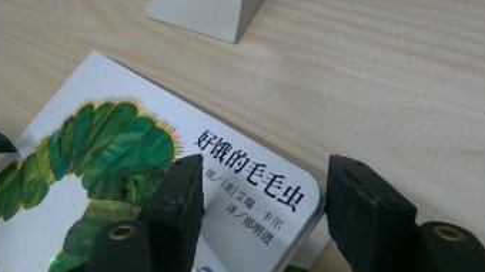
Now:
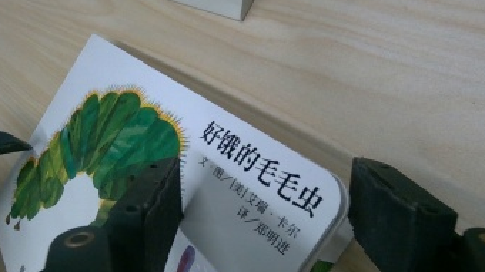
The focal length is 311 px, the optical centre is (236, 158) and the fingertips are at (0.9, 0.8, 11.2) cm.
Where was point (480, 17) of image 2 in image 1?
[431, 49]
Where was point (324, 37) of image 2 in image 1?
[307, 59]
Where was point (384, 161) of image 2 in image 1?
[357, 158]
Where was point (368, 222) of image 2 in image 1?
[340, 217]
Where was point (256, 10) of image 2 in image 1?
[248, 36]
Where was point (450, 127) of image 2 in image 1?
[411, 133]
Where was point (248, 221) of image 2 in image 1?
[237, 215]
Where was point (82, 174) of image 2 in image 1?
[70, 176]
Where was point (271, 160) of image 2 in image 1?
[259, 163]
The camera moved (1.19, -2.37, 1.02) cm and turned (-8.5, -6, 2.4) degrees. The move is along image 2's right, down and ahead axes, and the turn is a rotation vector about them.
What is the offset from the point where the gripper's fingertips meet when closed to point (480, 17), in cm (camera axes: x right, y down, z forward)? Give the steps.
In image 1: (431, 49)
Lens distortion: small
Corrected for the turn = (431, 49) rotated by (8.5, 6, -2.4) degrees = (490, -28)
Parallax in y = -28 - 17 = -45 px
Pixels from centre = -28 - 158 = -186 px
Depth = (focal length × move down - pixels from centre × move ahead) / parallax = (311 × (-2.37) - (-186) × 1.02) / (-45) = (-737.07 - (-189.72)) / (-45) = -547.35 / (-45) = 12.2 cm
Right of the camera = (x - centre x) × depth / focal length = (480 - 236) × 12.2 / 311 = 9.6 cm
Down from the camera = (y - centre y) × depth / focal length = (17 - 158) × 12.2 / 311 = -5.5 cm
Offset = (right, down, depth) - fingertips = (9.6, -5.5, 12.2) - (0.9, 0.8, 11.2) = (8.7, -6.3, 1.0) cm
If I closed now, would that point be between the fingertips? no
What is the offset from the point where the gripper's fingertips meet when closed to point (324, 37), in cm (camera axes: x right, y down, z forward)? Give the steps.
In image 1: (307, 59)
Lens distortion: small
Corrected for the turn = (307, 59) rotated by (8.5, 6, -2.4) degrees = (342, -3)
Parallax in y = -3 - 37 = -40 px
Pixels from centre = -3 - 158 = -161 px
Depth = (focal length × move down - pixels from centre × move ahead) / parallax = (311 × (-2.37) - (-161) × 1.02) / (-40) = (-737.07 - (-164.22)) / (-40) = -572.85 / (-40) = 14.3 cm
Right of the camera = (x - centre x) × depth / focal length = (324 - 236) × 14.3 / 311 = 4.0 cm
Down from the camera = (y - centre y) × depth / focal length = (37 - 158) × 14.3 / 311 = -5.6 cm
Offset = (right, down, depth) - fingertips = (4.0, -5.6, 14.3) - (0.9, 0.8, 11.2) = (3.1, -6.4, 3.1) cm
If I closed now, would that point be between the fingertips? no
